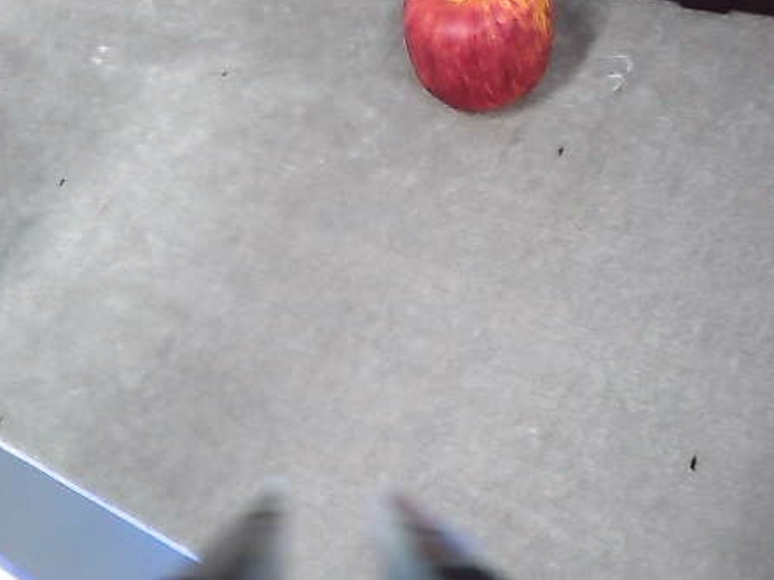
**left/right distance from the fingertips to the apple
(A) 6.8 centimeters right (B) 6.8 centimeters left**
A

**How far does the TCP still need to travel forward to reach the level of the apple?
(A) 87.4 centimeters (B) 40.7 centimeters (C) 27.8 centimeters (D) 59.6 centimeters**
C

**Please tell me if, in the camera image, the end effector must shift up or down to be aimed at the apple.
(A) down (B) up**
B

